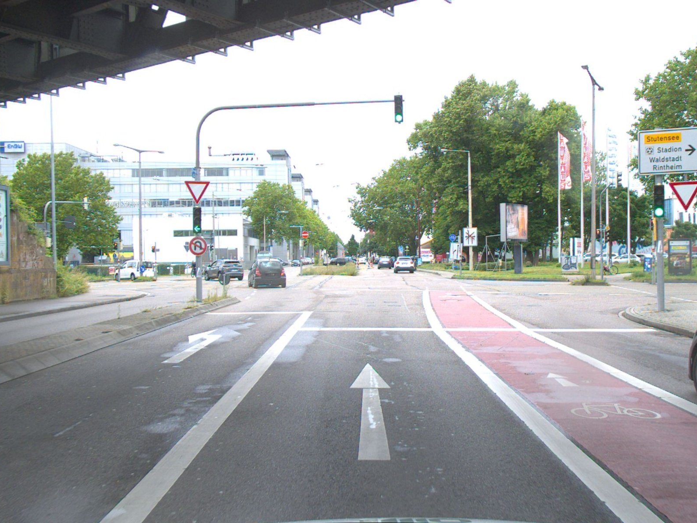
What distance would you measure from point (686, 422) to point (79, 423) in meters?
5.96

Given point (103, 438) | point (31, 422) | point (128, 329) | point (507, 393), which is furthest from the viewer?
point (128, 329)

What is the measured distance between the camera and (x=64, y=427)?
676 cm

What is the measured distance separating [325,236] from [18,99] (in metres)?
48.9

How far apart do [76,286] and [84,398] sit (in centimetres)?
2658

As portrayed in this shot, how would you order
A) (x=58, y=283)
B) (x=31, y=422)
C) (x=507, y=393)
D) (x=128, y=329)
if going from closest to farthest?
(x=31, y=422) < (x=507, y=393) < (x=128, y=329) < (x=58, y=283)

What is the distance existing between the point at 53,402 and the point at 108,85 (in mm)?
8751

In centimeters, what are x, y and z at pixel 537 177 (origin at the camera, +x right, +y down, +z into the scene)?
(2111, -894, 7752)

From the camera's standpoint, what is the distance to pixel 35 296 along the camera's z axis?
93.7 ft

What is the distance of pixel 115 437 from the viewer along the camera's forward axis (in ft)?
21.2

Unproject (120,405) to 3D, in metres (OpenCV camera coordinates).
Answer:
(-2.46, 1.48, 7.71)

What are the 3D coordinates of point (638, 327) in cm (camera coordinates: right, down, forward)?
(654, 143, 1560)

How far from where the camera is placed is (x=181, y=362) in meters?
10.9

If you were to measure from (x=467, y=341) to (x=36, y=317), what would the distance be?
574 inches

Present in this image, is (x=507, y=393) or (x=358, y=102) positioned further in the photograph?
(x=358, y=102)

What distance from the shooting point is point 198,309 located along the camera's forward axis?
2009 centimetres

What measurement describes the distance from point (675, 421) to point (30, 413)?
6591 mm

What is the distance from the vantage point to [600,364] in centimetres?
1040

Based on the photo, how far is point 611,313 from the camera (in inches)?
758

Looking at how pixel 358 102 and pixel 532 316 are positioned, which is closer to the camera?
pixel 532 316

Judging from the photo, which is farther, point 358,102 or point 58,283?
point 58,283

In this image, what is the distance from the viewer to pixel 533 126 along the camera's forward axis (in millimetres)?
77049

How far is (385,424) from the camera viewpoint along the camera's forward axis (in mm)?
6852
